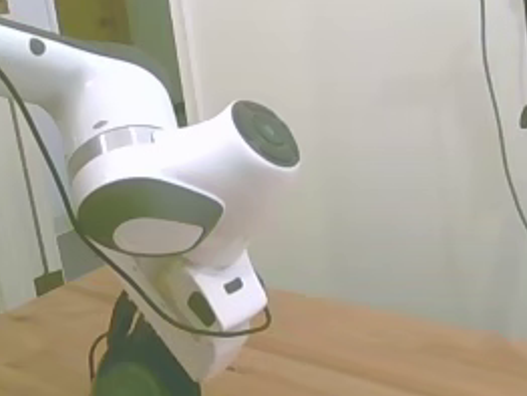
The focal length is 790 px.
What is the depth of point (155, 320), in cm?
75.1
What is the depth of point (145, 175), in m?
0.574
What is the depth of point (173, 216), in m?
0.583
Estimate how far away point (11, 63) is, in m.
0.589
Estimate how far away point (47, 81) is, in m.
0.621
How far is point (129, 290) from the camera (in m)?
0.766
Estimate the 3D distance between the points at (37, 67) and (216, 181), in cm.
16.2
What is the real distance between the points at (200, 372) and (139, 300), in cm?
9.1
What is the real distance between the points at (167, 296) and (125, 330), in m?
0.093
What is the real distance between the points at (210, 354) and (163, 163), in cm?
20.9
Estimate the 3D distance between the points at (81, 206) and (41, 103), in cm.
11.1
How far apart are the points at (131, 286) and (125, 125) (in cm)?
22.0
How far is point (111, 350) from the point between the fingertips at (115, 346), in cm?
1.2
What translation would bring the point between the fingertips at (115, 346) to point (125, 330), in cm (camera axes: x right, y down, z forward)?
1.6, -2.5, -3.8
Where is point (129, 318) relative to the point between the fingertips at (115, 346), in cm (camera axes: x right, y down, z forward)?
2.2, -3.9, -4.8
